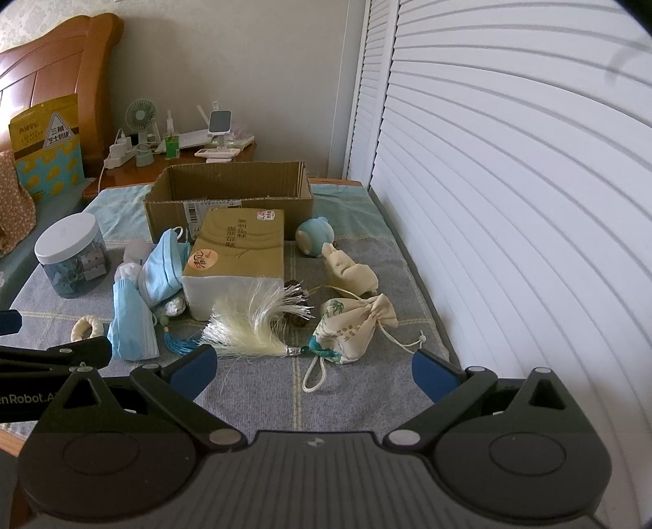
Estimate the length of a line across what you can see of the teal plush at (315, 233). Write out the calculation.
Actual span ≈ 5.0 cm
Edges: (301, 250), (327, 221)
Span in the image = √((327 − 301)² + (250 − 221)²) = 39 px
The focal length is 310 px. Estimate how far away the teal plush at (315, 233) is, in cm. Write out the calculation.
Distance = focal length × actual span / span in the image = 310 × 5.0 / 39 = 39.7 cm
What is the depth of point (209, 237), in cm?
30.3
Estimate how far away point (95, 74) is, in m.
0.612
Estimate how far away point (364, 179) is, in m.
0.652
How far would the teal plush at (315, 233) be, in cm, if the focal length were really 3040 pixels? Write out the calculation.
Distance = focal length × actual span / span in the image = 3040 × 5.0 / 39 = 389.7 cm
